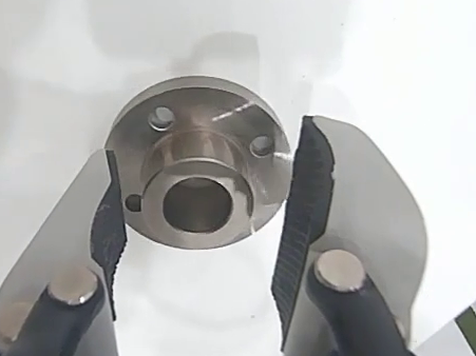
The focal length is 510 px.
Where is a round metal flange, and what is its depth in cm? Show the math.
Position in the image: (197, 154)
Edges: (177, 78), (226, 245)
Apparent span = √((226 - 177)² + (245 - 78)²) = 174 px
True span ≈ 4.6 cm
Depth = focal length × true span / apparent span = 510 × 4.6 / 174 = 13.5 cm
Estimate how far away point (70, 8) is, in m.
0.13
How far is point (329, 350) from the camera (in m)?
0.08
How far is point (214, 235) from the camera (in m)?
0.14
